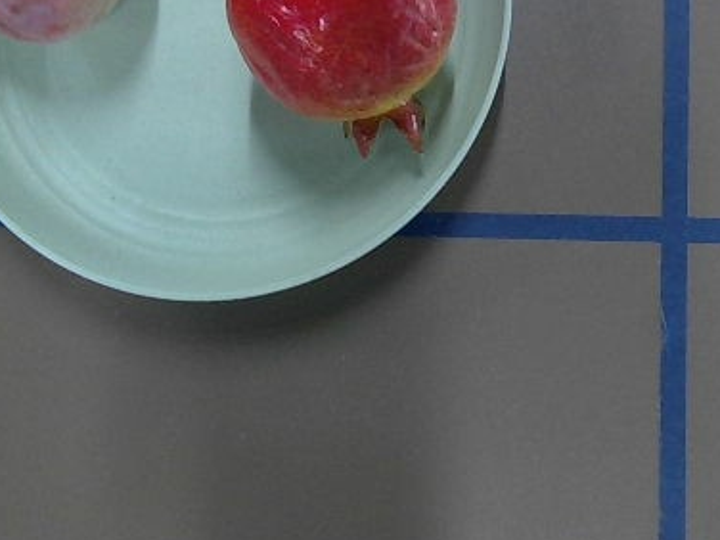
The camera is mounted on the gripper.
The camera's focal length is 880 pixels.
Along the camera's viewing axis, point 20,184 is 35.1 centimeters out.
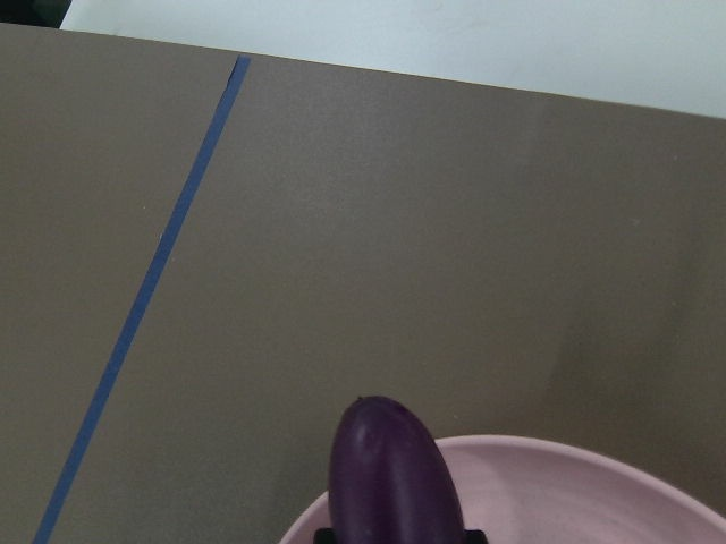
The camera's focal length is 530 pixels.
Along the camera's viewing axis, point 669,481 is 17.7 centimeters out.
